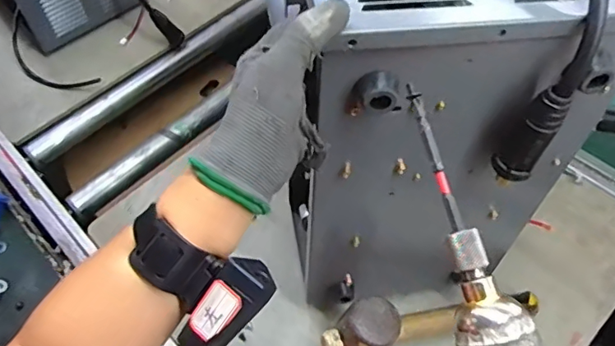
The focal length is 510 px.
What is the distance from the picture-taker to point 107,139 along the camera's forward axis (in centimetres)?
100.7

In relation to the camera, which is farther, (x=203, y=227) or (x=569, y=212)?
(x=569, y=212)

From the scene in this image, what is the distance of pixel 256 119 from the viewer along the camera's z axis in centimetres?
31.2

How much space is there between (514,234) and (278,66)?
1.284 feet

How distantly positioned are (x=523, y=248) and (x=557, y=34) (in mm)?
457

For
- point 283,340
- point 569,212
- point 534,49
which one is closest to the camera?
point 534,49

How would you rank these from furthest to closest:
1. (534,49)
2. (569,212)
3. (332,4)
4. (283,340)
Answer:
(569,212), (283,340), (534,49), (332,4)

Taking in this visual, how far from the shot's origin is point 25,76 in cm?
90.7

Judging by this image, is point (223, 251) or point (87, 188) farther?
point (87, 188)

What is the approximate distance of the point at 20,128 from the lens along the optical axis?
0.847 metres

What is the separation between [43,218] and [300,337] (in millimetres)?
431

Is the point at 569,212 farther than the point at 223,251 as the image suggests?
Yes

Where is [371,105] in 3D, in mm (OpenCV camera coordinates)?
(44, -47, 362)

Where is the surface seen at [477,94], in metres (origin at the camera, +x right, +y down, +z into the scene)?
(0.126, -0.059, 0.394)

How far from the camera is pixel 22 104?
87.7 centimetres

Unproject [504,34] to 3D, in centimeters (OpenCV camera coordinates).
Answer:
(12.8, -9.1, 34.5)

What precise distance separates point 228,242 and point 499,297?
0.166 metres

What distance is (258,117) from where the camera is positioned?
0.312 meters

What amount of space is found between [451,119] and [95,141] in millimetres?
792

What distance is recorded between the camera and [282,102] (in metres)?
0.312

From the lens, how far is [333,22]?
1.006ft

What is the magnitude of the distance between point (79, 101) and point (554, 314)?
81.9 centimetres

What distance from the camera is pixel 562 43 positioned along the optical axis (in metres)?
0.363
